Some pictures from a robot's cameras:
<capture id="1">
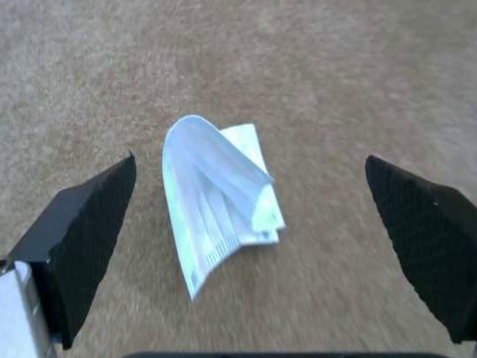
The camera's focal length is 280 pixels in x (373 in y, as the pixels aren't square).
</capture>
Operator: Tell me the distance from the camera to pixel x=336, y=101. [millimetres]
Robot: 288 millimetres
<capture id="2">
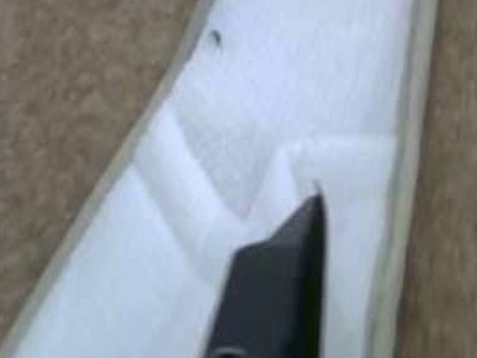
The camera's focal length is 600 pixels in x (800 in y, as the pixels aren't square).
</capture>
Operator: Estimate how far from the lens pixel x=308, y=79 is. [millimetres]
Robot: 193 millimetres
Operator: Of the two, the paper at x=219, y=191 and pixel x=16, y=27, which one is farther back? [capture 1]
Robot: Pixel x=16, y=27
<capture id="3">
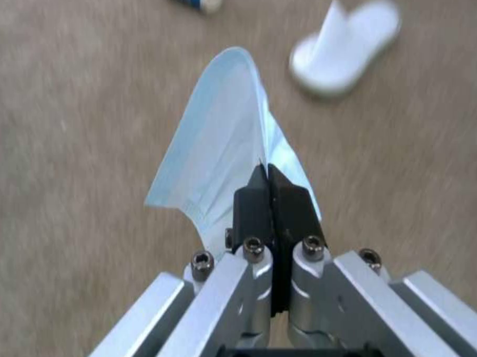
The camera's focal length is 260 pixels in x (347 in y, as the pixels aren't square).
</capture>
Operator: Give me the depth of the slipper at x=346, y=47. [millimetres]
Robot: 420 millimetres
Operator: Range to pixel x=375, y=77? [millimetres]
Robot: 435 millimetres
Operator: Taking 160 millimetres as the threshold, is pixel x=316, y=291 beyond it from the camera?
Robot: No
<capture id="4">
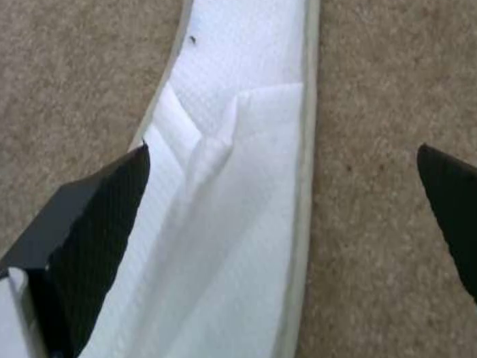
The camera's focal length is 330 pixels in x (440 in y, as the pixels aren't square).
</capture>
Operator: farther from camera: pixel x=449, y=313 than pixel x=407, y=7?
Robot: No
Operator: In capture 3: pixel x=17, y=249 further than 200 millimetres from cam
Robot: Yes
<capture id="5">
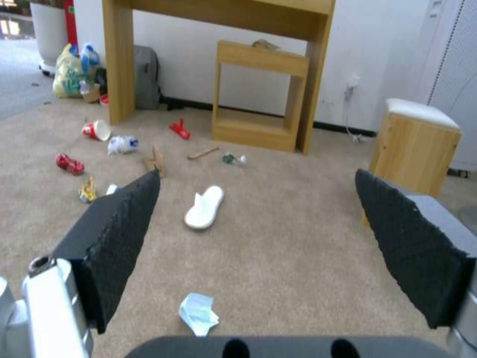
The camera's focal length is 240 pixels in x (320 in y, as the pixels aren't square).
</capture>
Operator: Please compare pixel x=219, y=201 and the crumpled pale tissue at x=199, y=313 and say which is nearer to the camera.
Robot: The crumpled pale tissue at x=199, y=313
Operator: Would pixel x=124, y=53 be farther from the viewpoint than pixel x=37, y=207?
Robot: Yes
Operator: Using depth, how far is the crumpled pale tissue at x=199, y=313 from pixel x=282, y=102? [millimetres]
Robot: 1849 millimetres
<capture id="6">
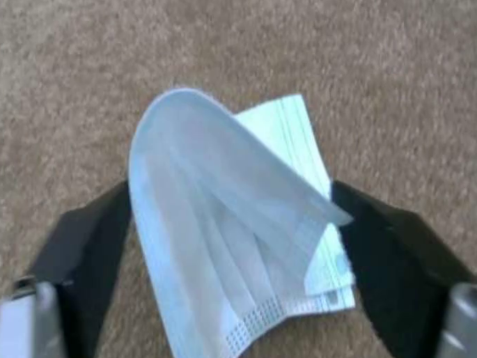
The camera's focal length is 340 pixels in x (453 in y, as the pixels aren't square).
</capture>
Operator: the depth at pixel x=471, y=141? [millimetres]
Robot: 183 millimetres
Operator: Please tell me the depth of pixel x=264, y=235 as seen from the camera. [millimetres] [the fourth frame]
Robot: 147 millimetres
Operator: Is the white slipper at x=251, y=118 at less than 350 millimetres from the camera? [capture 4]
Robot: Yes
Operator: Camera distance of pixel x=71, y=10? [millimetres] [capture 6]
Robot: 215 millimetres
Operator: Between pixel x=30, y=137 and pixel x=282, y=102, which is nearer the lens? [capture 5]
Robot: Pixel x=30, y=137
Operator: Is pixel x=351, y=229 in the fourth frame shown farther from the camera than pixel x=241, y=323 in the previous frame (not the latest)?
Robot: No
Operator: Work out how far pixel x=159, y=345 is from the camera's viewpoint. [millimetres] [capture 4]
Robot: 143 millimetres
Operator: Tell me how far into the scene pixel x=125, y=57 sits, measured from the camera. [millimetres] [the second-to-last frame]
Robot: 1711 millimetres
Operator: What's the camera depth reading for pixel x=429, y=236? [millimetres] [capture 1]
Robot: 92 millimetres
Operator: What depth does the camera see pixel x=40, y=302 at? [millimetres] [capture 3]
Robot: 267 millimetres
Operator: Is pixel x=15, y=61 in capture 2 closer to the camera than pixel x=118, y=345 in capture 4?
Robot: No
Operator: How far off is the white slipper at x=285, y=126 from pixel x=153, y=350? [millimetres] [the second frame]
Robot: 64 millimetres
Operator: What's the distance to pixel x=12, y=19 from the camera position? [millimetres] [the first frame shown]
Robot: 296 millimetres
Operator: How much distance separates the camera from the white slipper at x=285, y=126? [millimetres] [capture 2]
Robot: 189 millimetres
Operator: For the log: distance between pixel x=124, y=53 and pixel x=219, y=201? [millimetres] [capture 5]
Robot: 1226 millimetres
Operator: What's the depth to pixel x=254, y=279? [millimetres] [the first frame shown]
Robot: 223 millimetres
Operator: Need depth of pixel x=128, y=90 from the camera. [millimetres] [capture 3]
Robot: 403 millimetres
